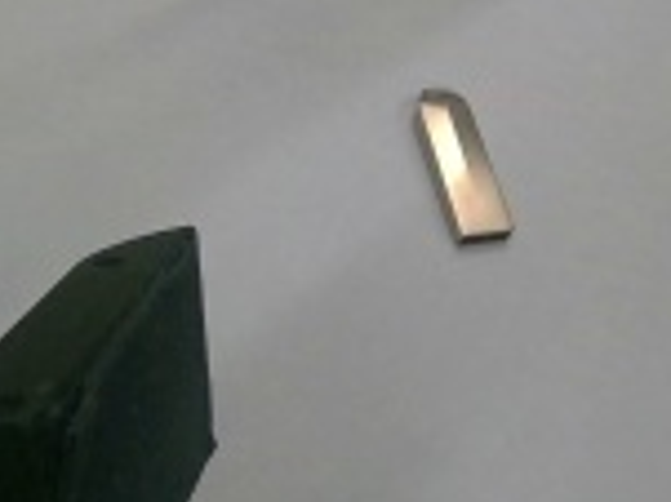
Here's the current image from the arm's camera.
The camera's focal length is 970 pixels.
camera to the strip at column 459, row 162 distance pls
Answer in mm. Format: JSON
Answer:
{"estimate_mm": 210}
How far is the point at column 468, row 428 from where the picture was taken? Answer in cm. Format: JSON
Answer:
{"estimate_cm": 18.0}
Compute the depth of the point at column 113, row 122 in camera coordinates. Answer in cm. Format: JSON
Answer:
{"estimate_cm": 20.1}
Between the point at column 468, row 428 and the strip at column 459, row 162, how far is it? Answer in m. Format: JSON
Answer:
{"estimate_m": 0.061}
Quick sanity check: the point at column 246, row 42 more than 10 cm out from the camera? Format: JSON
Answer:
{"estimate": true}
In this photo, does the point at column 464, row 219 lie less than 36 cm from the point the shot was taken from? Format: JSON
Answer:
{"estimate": true}
